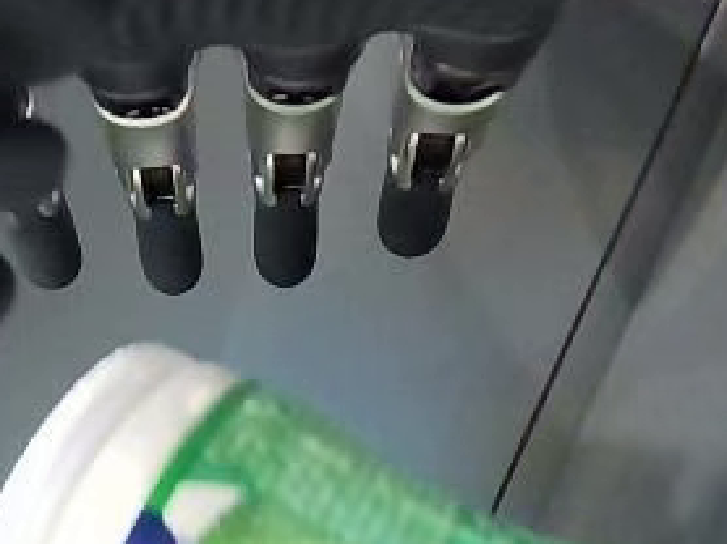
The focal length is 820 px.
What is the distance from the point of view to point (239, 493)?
0.321 ft

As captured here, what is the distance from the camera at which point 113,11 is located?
0.224 feet

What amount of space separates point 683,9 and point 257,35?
297 mm

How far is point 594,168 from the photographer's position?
33.6cm

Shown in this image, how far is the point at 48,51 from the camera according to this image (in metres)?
0.065

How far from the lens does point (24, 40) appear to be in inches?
2.42

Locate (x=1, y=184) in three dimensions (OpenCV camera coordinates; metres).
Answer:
(-0.028, -0.007, 0.061)

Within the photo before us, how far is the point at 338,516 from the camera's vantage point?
0.341 feet

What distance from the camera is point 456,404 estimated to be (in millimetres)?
332

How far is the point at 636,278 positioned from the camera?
0.329m

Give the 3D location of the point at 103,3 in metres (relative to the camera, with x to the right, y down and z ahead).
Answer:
(-0.021, -0.021, 0.066)

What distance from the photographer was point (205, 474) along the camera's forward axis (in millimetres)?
97

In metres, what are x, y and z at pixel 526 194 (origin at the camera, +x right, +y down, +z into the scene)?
(0.061, -0.028, 0.338)
